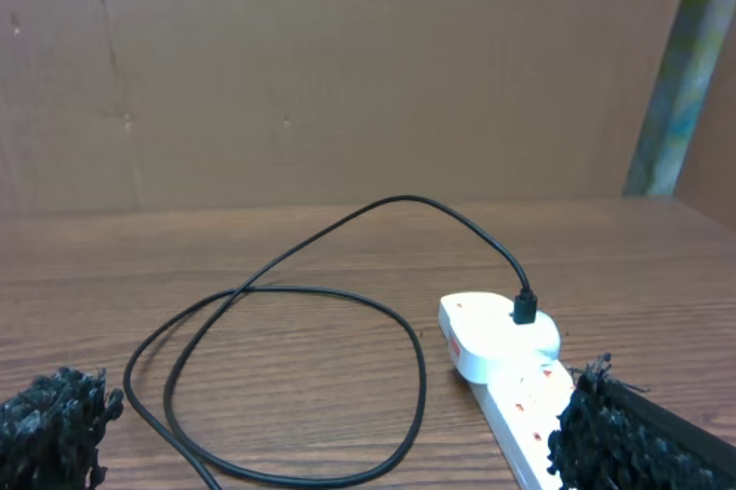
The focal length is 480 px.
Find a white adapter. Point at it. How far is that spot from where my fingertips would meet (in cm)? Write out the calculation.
Where the fingertips would meet: pixel (338, 397), depth ≈ 9.5 cm
White adapter: pixel (502, 351), depth ≈ 30.6 cm
Forward = object depth − fingertip depth = 30.6 − 9.5 = 21.1 cm
Right of the fingertips ≈ 10.4 cm
Down from the fingertips ≈ 4.8 cm
Total distance = √(forward² + right² + down²) = √(21.1² + 10.4² + 4.8²) = 24.0 cm
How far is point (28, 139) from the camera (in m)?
0.57
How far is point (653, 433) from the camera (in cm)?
7.1
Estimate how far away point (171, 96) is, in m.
0.57
